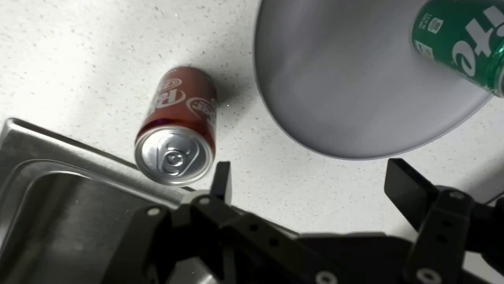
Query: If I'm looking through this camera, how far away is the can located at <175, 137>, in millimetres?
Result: Close to 192 millimetres.
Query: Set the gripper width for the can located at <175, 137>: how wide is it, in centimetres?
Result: Probably around 5.2 centimetres.
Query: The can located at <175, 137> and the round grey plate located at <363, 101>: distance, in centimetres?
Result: About 20.8 centimetres apart.
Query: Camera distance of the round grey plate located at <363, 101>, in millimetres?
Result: Around 307 millimetres.
